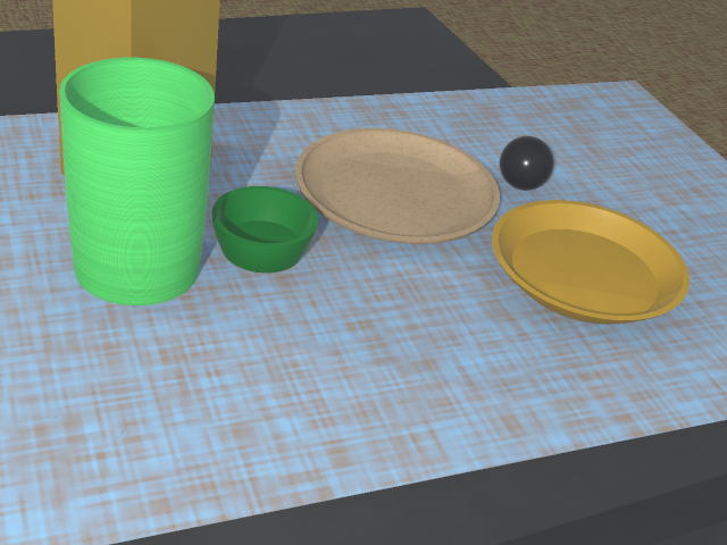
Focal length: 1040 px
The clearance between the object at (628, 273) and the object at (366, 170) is 0.3 inches.
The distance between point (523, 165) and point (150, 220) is 11.5 inches.
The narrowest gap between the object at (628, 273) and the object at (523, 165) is 1.0 inches.
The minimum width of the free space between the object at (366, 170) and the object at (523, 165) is 0.3 inches.
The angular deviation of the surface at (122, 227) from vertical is 2°.
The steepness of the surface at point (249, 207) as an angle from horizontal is 74°.
